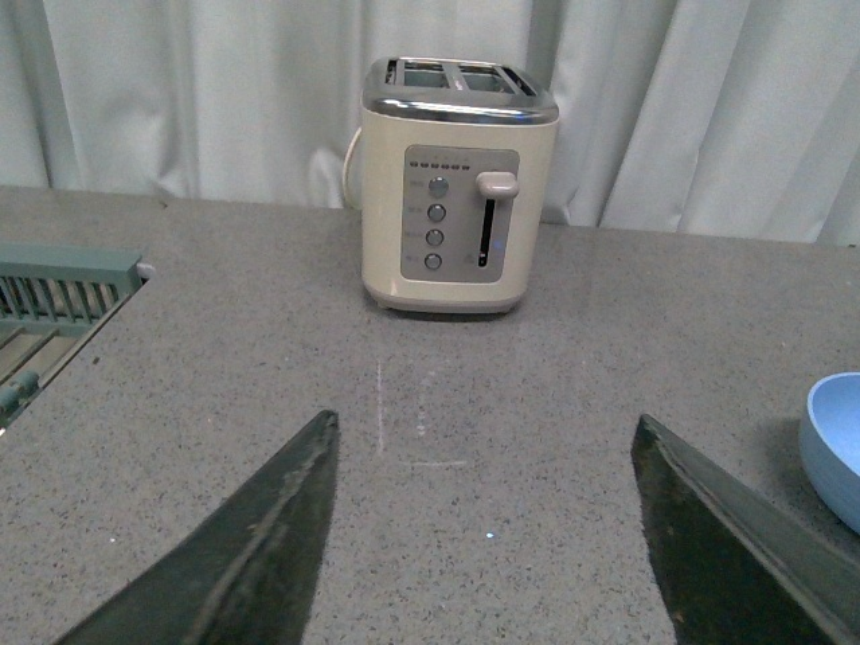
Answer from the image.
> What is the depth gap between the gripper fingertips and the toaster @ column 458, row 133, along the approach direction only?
0.330 metres more.
